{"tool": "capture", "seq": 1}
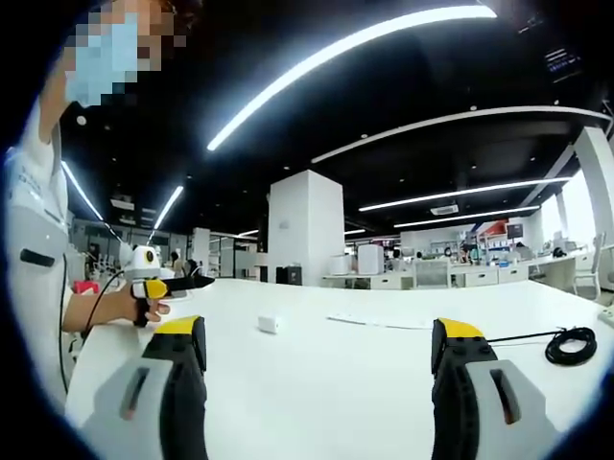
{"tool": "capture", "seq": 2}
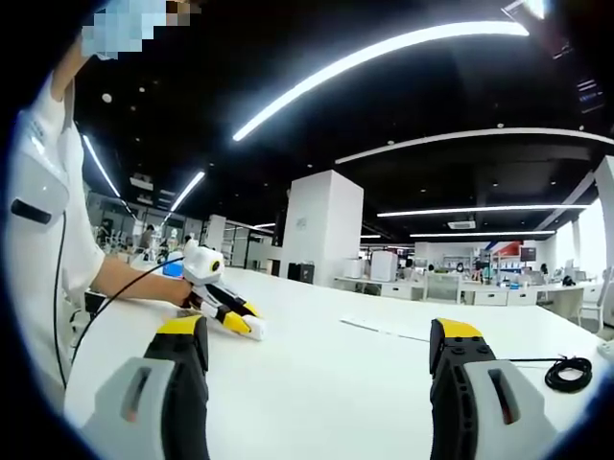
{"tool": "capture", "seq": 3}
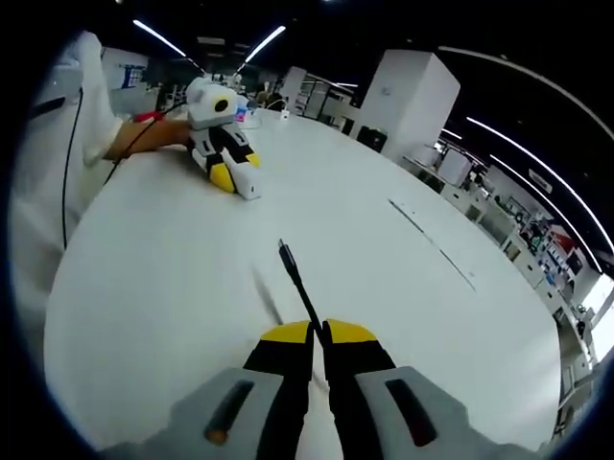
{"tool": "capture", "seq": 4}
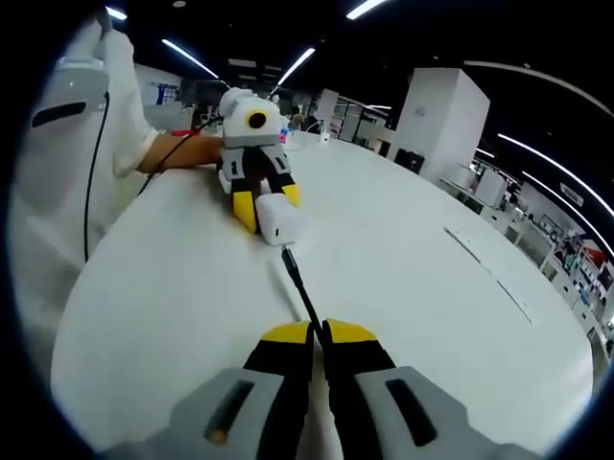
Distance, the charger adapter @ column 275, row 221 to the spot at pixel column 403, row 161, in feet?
9.8 feet
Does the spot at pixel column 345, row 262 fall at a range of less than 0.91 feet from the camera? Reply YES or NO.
YES
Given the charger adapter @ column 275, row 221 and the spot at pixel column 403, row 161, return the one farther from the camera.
the spot at pixel column 403, row 161
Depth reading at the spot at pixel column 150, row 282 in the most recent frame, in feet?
0.4 feet
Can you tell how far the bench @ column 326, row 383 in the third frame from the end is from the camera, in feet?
0.6 feet
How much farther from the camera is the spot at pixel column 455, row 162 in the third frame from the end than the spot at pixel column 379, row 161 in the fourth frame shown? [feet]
5.4 feet
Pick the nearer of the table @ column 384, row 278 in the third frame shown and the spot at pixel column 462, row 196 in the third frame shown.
the table @ column 384, row 278 in the third frame shown
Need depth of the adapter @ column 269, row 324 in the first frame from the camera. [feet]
1.3 feet
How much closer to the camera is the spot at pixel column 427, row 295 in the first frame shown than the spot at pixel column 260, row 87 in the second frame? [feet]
3.9 feet
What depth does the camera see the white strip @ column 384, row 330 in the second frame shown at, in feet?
1.4 feet
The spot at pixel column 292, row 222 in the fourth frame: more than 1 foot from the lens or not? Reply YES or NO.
NO
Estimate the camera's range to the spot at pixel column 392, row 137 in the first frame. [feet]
8.9 feet
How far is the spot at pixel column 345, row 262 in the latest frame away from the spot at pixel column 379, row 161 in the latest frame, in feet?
3.3 feet
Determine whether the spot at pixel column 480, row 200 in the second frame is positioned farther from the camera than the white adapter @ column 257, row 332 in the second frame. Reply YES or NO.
YES
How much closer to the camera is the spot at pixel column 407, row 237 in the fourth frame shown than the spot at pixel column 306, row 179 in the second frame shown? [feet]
12.0 feet
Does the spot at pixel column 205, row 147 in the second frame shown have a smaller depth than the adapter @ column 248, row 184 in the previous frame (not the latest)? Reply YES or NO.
NO
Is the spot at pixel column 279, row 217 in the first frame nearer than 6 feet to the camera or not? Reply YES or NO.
NO
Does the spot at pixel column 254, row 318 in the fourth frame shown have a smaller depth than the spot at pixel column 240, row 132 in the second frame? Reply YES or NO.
YES
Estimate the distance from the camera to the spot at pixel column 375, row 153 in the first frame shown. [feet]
10.5 feet
